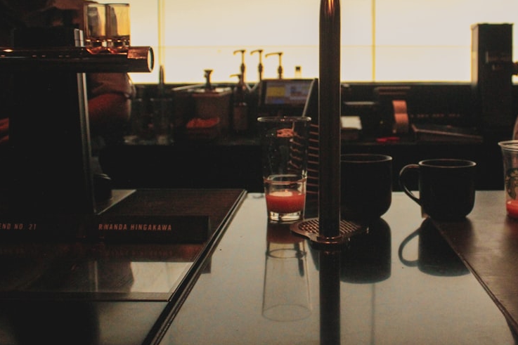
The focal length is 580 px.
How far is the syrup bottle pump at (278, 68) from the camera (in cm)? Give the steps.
Opposite edges: (277, 51), (277, 79)
Real size ≈ 15.6 cm
Apparent size = 79 − 51 = 28 px
Distance from the camera = focal length × real size / apparent size = 580 × 15.6 / 28 = 323.1 cm
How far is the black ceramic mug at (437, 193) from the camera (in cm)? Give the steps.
Opposite edges: (399, 180), (475, 180)
Real size ≈ 13.4 cm
Apparent size = 475 − 399 = 76 px
Distance from the camera = focal length × real size / apparent size = 580 × 13.4 / 76 = 102.3 cm
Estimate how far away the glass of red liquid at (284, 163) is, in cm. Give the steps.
Opposite edges: (283, 117), (283, 223)
Real size ≈ 18.6 cm
Apparent size = 223 − 117 = 106 px
Distance from the camera = focal length × real size / apparent size = 580 × 18.6 / 106 = 101.8 cm
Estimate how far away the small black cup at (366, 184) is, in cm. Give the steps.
Opposite edges: (366, 153), (366, 222)
Real size ≈ 11.9 cm
Apparent size = 222 − 153 = 69 px
Distance from the camera = focal length × real size / apparent size = 580 × 11.9 / 69 = 100.0 cm
